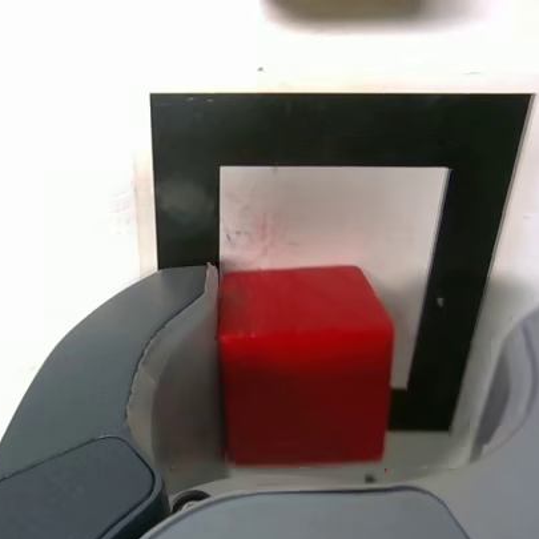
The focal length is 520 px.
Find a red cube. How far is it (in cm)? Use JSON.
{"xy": [304, 333], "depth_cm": 11.5}
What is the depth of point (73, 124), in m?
0.136
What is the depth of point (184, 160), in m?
0.139
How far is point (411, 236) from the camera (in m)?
0.147
